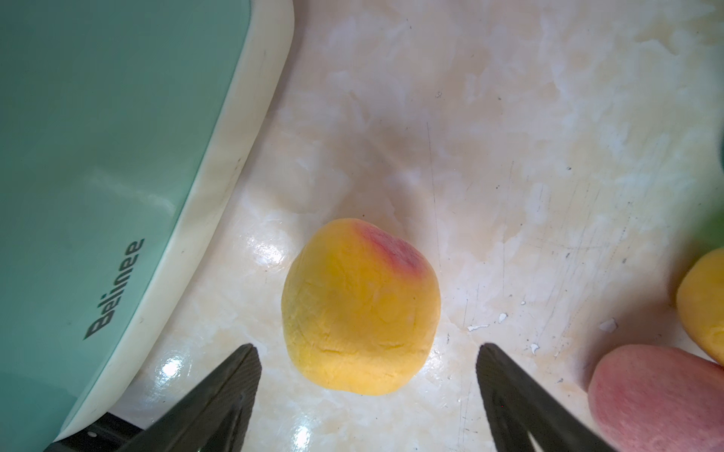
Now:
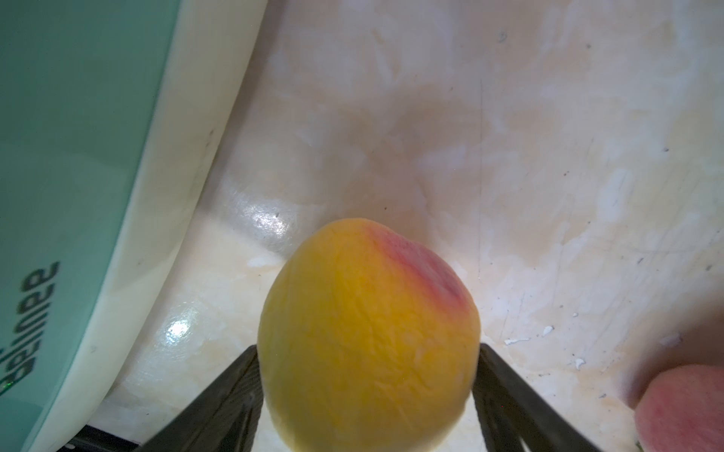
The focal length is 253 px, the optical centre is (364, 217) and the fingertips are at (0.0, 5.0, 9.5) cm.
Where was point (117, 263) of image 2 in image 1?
[170, 249]
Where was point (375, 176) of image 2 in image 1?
[354, 191]
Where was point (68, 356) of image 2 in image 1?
[126, 321]
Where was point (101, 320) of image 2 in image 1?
[151, 295]
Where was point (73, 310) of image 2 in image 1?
[140, 280]
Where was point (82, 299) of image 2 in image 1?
[146, 273]
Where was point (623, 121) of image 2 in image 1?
[533, 148]
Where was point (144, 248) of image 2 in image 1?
[188, 241]
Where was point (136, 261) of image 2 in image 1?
[181, 250]
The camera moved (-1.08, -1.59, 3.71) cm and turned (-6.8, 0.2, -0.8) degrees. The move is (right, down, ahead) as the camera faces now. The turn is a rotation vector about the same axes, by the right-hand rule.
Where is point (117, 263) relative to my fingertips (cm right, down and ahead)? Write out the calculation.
In image 1: (170, 249)
Lens distortion: small
With the camera's turn undone = (170, 249) rotated by (6.8, -0.2, 0.8) degrees = (170, 216)
Disparity in x = 170 - 117 = 53 px
Pixels from centre = 170 - 364 = -194 px
Depth = (focal length × move right - pixels from centre × move ahead) / disparity = (253 × (-1.08) - (-194) × 3.71) / 53 = (-273.24 - (-719.74)) / 53 = 446.5 / 53 = 8.4 cm
Right of the camera = (x - centre x) × depth / focal length = (117 - 364) × 8.4 / 253 = -8.2 cm
Down from the camera = (y - centre y) × depth / focal length = (263 - 217) × 8.4 / 253 = 1.5 cm
Offset = (right, down, depth) - fingertips = (-8.2, 1.5, 8.4) - (0.0, 5.0, 9.5) = (-8.2, -3.5, -1.1) cm
If I closed now, would that point be between the fingertips? no
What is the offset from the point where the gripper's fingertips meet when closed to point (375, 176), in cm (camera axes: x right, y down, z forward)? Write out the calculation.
In image 1: (354, 191)
Lens distortion: small, but non-square pixels can throw off triangulation
Estimated depth ≈ 11.5 cm
Right of the camera = (x - centre x) × depth / focal length = (375 - 364) × 11.5 / 253 = 0.5 cm
Down from the camera = (y - centre y) × depth / focal length = (176 - 217) × 11.5 / 253 = -1.9 cm
Offset = (right, down, depth) - fingertips = (0.5, -1.9, 11.5) - (0.0, 5.0, 9.5) = (0.5, -6.9, 2.0) cm
If I closed now, would that point be between the fingertips? no
